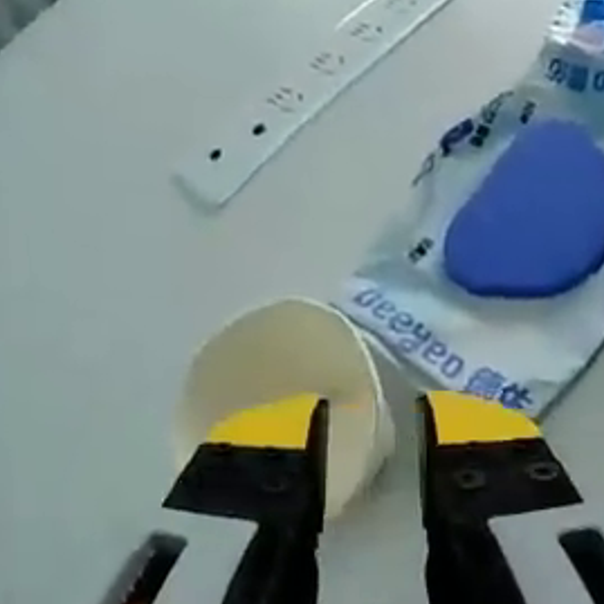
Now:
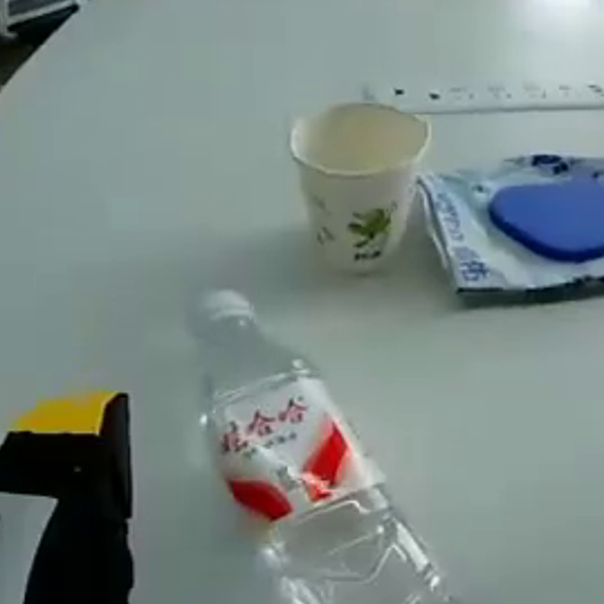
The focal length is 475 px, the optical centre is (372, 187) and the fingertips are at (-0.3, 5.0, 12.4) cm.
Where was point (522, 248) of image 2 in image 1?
[530, 304]
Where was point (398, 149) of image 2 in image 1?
[320, 353]
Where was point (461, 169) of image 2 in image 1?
[378, 241]
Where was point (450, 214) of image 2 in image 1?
[422, 340]
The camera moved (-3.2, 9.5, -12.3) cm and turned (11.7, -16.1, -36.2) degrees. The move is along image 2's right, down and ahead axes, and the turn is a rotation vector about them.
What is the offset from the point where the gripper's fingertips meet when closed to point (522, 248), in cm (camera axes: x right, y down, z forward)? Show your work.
Match in image 1: (530, 304)
Lens distortion: small
Without the rotation = (530, 304) rotated by (-11.7, 16.1, 36.2) degrees = (549, 567)
Parallax in y = 567 - 248 = 319 px
Pixels from centre = 567 - 187 = 380 px
Depth = (focal length × move down - pixels from centre × move ahead) / parallax = (475 × 9.5 - 380 × (-12.3)) / 319 = (4512.5 - (-4674)) / 319 = 9186.5 / 319 = 28.8 cm
Right of the camera ≈ 9.4 cm
Down from the camera ≈ 3.8 cm
Offset = (right, down, depth) - fingertips = (9.4, 3.8, 28.8) - (-0.3, 5.0, 12.4) = (9.7, -1.2, 16.4) cm
Would the fingertips close on that exact spot? no
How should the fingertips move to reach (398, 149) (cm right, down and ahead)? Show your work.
Match in image 1: (320, 353)
Lens distortion: small
Without the rotation = (320, 353) rotated by (-11.7, 16.1, 36.2) degrees = (321, 433)
Parallax in y = 433 - 149 = 284 px
Pixels from centre = 433 - 187 = 246 px
Depth = (focal length × move down - pixels from centre × move ahead) / parallax = (475 × 9.5 - 246 × (-12.3)) / 284 = (4512.5 - (-3025.8)) / 284 = 7538.3 / 284 = 26.5 cm
Right of the camera = (x - centre x) × depth / focal length = (398 - 372) × 26.5 / 475 = 1.5 cm
Down from the camera = (y - centre y) × depth / focal length = (149 - 187) × 26.5 / 475 = -2.1 cm
Offset = (right, down, depth) - fingertips = (1.5, -2.1, 26.5) - (-0.3, 5.0, 12.4) = (1.8, -7.1, 14.1) cm
Would the fingertips close on that exact spot? no
